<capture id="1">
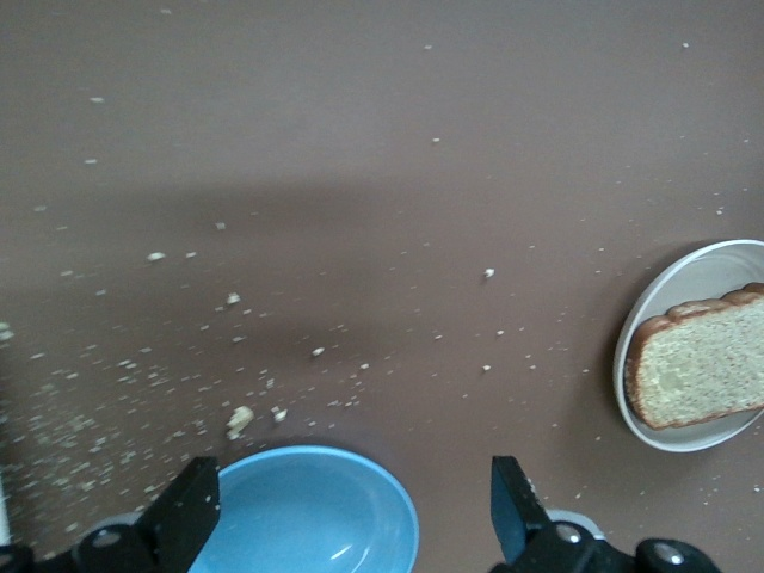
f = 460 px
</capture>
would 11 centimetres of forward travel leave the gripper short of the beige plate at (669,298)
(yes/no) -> Yes
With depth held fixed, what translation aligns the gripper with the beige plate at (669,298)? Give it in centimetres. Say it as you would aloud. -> Right: twenty-five centimetres, up: four centimetres
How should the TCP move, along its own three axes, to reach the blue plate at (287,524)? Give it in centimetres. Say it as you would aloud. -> Left: seven centimetres, down: fourteen centimetres, forward: nineteen centimetres
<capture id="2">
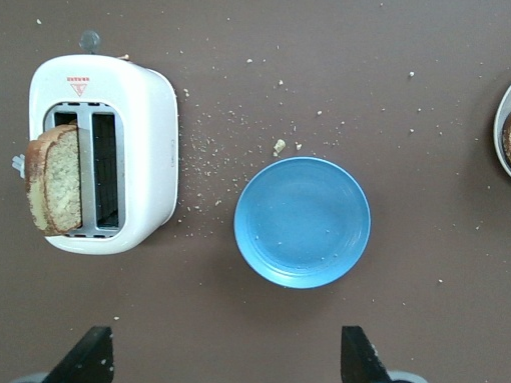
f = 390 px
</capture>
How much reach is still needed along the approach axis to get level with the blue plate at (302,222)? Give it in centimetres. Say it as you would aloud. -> Forty-two centimetres
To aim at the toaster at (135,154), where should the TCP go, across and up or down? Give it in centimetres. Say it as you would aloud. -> Left: twelve centimetres, up: eight centimetres
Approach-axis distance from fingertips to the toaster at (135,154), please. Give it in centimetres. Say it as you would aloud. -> Twenty-six centimetres
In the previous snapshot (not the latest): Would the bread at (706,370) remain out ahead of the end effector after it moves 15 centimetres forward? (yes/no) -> Yes
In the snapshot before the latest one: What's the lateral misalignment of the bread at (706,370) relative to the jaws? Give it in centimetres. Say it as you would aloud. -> Right: twenty-nine centimetres
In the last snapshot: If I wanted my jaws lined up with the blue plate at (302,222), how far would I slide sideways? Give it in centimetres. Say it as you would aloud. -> Right: eight centimetres
